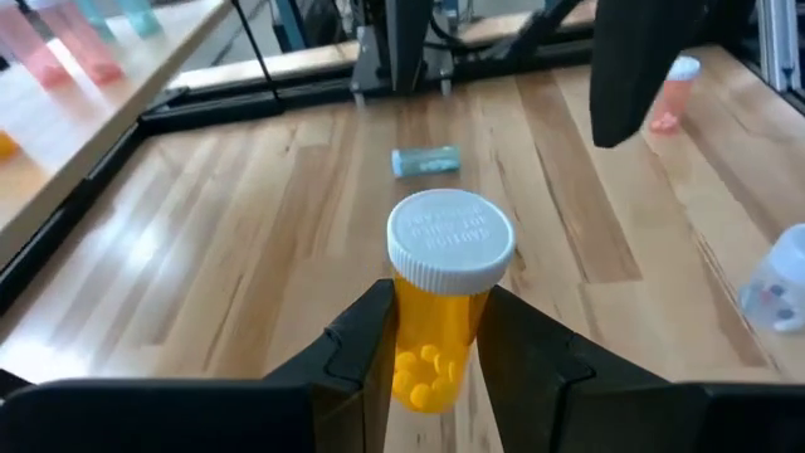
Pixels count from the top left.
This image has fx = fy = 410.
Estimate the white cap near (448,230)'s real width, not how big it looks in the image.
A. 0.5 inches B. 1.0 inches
B
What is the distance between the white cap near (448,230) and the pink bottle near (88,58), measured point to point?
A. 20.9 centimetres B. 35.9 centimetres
B
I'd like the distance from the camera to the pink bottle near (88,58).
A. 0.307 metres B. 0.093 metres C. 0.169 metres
A
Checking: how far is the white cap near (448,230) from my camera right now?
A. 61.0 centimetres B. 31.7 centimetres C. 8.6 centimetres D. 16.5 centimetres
C
